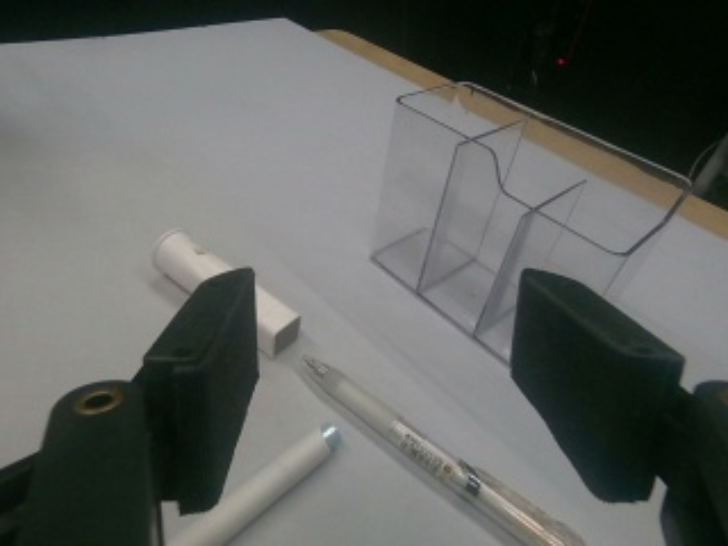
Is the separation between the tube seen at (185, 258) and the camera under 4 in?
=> no
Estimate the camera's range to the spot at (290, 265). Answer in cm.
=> 29.3 cm
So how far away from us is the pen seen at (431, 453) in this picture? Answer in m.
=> 0.204 m
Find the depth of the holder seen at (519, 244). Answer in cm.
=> 21.8 cm
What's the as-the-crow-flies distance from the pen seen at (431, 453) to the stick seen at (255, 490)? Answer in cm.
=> 7.2 cm
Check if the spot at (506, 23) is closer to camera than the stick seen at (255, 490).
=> no
